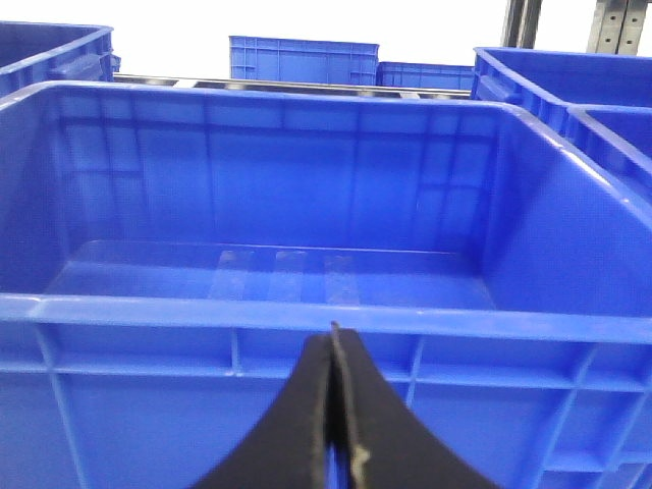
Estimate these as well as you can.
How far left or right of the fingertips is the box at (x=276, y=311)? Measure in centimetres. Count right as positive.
-1.8
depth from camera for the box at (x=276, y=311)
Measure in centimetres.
16.8
